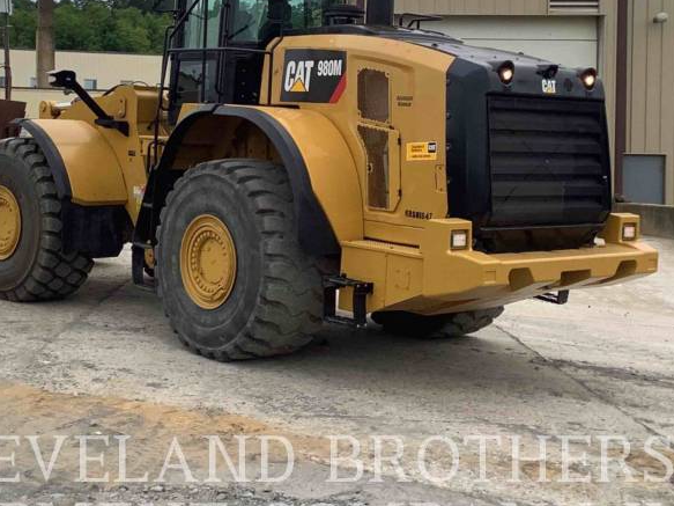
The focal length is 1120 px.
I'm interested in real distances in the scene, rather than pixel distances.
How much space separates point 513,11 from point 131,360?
44.5ft

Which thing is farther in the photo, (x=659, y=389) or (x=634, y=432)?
(x=659, y=389)

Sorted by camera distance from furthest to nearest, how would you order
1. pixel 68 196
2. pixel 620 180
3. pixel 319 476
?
pixel 620 180
pixel 68 196
pixel 319 476

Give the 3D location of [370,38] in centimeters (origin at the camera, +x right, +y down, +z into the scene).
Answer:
(20, -127, 659)

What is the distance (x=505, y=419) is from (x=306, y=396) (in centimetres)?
108

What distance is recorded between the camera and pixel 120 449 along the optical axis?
4.95 m

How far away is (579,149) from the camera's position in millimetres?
6649

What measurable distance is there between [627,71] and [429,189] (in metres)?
13.8

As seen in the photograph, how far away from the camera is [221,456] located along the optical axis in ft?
16.2

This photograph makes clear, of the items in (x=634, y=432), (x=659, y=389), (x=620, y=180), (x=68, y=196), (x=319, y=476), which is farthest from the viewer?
(x=620, y=180)

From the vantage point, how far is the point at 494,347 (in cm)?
799

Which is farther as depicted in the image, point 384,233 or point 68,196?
point 68,196

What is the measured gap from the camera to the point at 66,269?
28.9 feet

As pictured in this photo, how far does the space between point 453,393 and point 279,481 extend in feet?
6.94

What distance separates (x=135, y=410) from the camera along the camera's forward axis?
18.7 feet

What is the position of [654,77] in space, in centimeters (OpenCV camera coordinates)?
(533, -296, 1901)

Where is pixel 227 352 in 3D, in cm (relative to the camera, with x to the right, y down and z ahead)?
(-67, 60, 683)

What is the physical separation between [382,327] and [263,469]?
3.68 m

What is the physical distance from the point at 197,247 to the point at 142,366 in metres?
0.88

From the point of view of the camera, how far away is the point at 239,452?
5.04 meters

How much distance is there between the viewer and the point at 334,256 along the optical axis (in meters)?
6.65

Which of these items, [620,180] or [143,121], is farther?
[620,180]

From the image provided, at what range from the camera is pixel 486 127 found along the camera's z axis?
6084 mm
